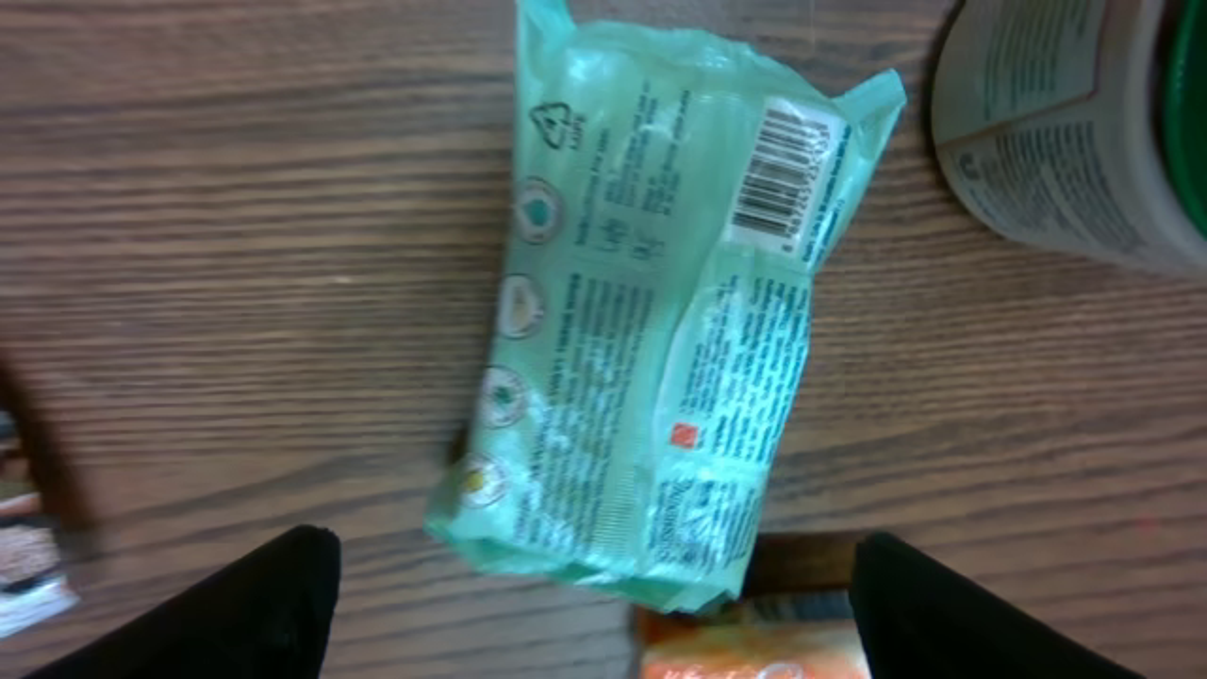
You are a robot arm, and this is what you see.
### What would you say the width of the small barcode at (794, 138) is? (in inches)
0.6

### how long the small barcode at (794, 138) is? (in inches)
1.0

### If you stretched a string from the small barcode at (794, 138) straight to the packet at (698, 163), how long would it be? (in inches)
0.8

